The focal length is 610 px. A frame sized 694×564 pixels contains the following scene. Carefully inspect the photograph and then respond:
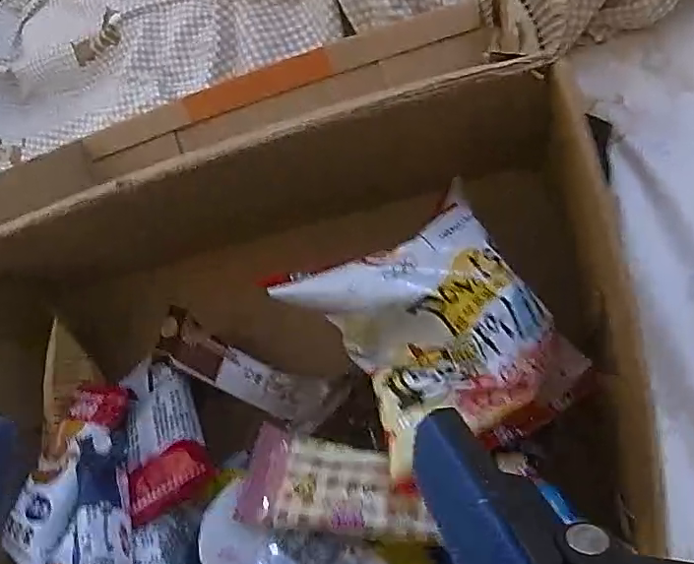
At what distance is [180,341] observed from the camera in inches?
10.86

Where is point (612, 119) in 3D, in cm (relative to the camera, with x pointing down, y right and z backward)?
(-9.4, 16.5, -33.4)

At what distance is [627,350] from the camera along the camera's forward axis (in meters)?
0.172

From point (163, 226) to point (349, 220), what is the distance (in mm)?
88

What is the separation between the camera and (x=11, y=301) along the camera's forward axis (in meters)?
0.283

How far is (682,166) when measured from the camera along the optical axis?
0.301m

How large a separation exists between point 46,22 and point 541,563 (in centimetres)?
70.6

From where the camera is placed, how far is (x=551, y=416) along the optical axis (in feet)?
0.709

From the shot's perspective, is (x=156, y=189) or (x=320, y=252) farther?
(x=320, y=252)

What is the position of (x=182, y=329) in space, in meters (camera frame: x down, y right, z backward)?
(0.023, -0.077, -0.278)

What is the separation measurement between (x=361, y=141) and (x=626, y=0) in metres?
0.265

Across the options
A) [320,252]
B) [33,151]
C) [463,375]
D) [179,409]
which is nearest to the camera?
[463,375]

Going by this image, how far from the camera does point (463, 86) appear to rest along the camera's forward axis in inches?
7.11

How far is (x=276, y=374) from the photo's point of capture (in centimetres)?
27.3

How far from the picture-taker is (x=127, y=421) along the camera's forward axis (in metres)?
0.258

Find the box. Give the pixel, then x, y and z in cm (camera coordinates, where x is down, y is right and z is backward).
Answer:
(239, 214), at (-2.9, -4.6, -25.9)

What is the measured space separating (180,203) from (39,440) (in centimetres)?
15.9

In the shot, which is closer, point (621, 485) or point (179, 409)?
point (621, 485)
